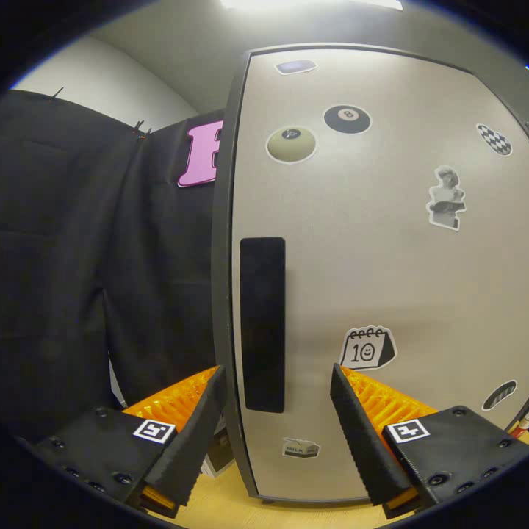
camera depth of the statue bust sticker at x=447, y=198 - 15.5 centimetres
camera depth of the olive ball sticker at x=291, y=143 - 18.1 centimetres
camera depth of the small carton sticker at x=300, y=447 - 18.9 centimetres
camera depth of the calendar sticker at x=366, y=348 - 17.3 centimetres
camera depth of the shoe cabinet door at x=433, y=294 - 16.1 centimetres
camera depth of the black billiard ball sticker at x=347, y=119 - 16.9 centimetres
